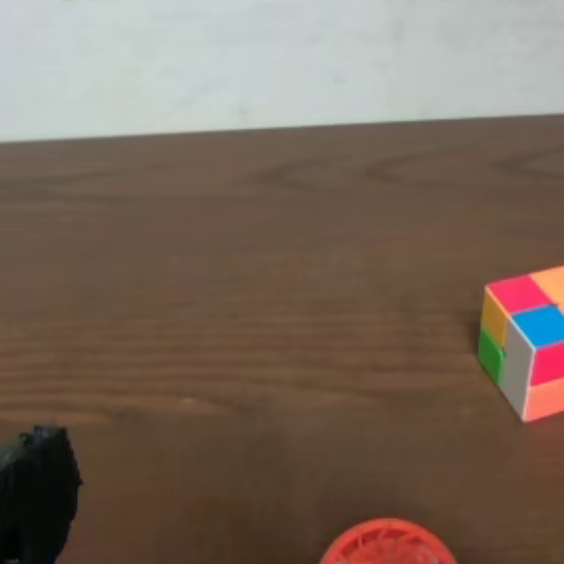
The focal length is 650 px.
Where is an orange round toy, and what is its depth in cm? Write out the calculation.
Position in the image: (386, 557)
Edges: (324, 554), (451, 554)
Apparent size = 451 - 324 = 127 px
Physical size ≈ 4.6 cm
Depth = focal length × physical size / apparent size = 650 × 4.6 / 127 = 23.5 cm
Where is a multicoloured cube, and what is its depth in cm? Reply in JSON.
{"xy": [553, 330], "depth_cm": 29.1}
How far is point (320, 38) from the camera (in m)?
0.57
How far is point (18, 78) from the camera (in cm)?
56.7
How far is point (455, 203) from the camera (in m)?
0.49
